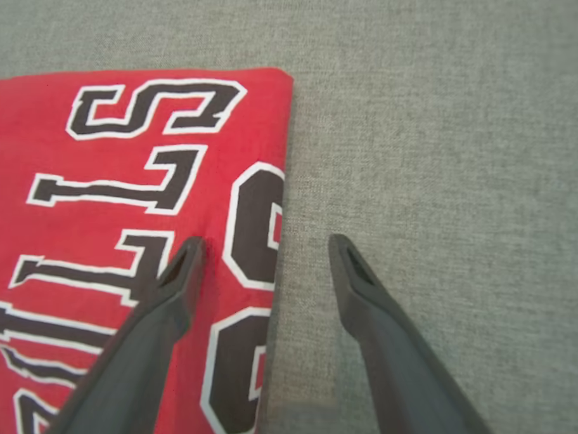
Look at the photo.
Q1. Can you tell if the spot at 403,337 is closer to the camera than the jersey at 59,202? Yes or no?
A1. yes

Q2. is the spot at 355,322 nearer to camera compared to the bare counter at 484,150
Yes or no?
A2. yes

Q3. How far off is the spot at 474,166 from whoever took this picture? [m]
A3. Roughly 0.119 metres from the viewpoint.

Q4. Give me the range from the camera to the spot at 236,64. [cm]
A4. It's 14.1 centimetres away.

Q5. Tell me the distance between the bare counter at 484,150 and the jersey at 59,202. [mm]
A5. Best guess: 177 millimetres.

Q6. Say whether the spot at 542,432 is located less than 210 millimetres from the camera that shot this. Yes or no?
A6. yes

